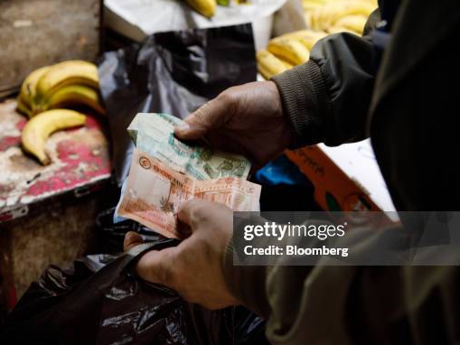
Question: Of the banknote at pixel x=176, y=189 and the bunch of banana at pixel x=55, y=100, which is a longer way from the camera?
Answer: bunch of banana

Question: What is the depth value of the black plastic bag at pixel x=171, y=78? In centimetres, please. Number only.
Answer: 95.1

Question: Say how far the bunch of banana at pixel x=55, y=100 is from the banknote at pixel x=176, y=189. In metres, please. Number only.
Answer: 0.329

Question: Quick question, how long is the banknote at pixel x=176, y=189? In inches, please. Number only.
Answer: 5.1

